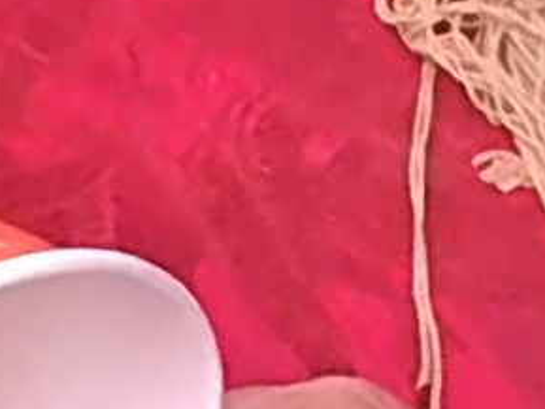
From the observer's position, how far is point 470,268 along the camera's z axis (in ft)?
1.382

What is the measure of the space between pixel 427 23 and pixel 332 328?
12.6 cm

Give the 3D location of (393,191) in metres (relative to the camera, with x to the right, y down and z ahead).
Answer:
(0.039, -0.004, 0.443)

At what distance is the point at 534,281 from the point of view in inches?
16.55

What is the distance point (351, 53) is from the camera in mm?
481

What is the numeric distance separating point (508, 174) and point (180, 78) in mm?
119

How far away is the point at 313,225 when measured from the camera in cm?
43.6

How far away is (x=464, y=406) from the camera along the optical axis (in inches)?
15.44

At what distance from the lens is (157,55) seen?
0.485 meters

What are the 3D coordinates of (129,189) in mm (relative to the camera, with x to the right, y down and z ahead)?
(-45, -5, 447)

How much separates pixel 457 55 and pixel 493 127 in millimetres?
28

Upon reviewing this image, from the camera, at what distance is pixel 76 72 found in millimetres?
478

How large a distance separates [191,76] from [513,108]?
0.112m

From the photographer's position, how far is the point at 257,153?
0.455 m

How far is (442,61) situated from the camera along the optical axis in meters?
0.467

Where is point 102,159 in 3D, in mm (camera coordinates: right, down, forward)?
(-54, -15, 454)

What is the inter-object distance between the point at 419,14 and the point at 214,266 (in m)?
0.124
